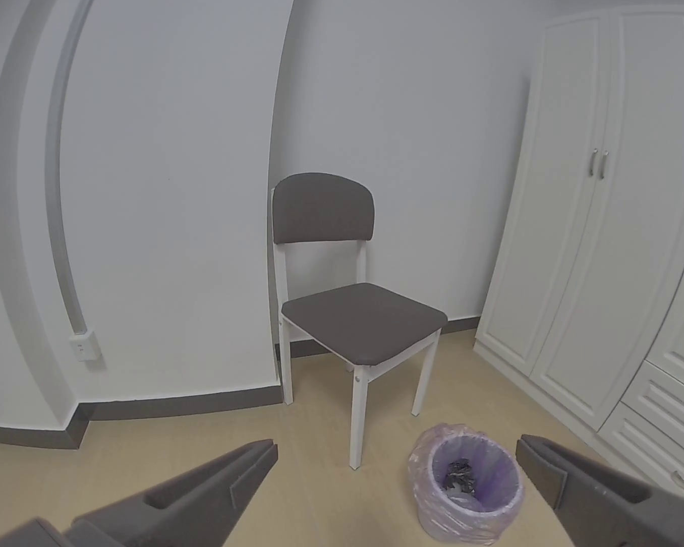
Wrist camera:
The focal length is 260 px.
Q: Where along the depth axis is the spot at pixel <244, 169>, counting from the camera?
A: Looking through the camera, the spot at pixel <244, 169> is about 681 mm away.
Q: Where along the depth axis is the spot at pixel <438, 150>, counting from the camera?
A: Looking through the camera, the spot at pixel <438, 150> is about 1100 mm away.
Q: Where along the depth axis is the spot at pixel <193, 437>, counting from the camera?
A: Looking through the camera, the spot at pixel <193, 437> is about 730 mm away.
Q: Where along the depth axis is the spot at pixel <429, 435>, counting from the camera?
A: Looking through the camera, the spot at pixel <429, 435> is about 537 mm away.
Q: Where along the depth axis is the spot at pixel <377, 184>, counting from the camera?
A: Looking through the camera, the spot at pixel <377, 184> is about 1084 mm away.
